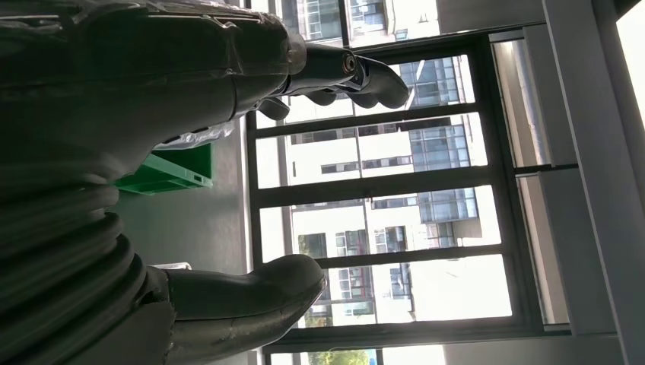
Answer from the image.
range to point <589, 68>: 1715 mm
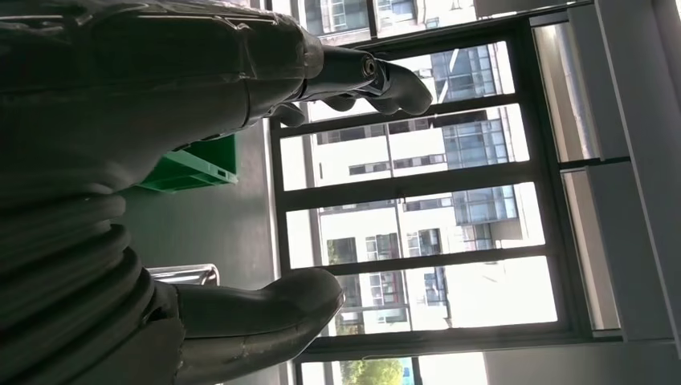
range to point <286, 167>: 2375 mm
